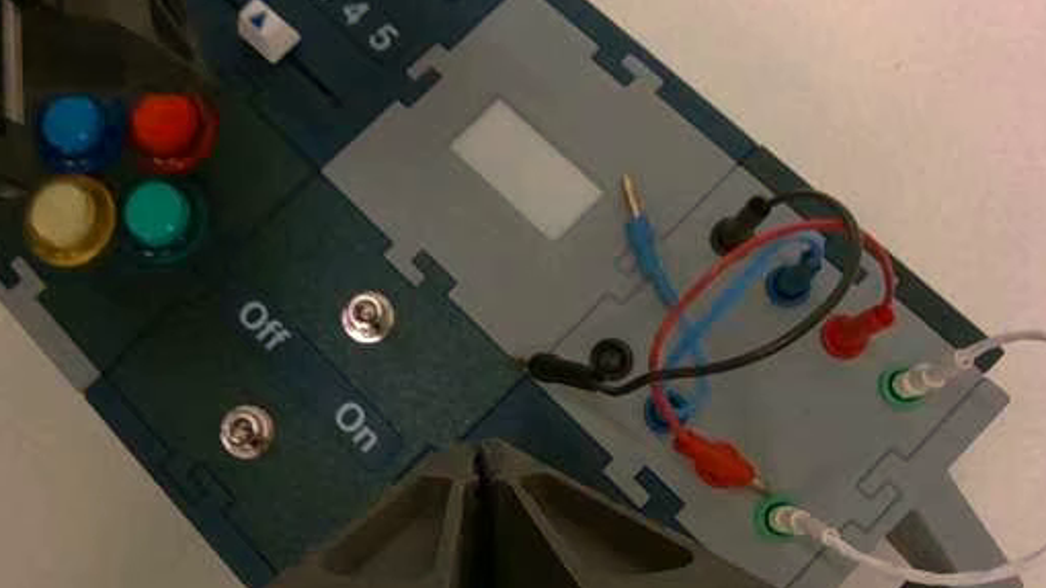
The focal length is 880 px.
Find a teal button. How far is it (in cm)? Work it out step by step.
Pixel: (158, 207)
Opposite edges: (124, 215), (191, 215)
Size in pixels = 191 - 124 = 67 px
Actual size ≈ 2.3 cm
Distance = focal length · actual size / size in pixels = 880 · 2.3 / 67 = 30.2 cm
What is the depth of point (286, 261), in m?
0.29
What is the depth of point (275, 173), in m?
0.30
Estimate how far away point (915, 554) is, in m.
0.26
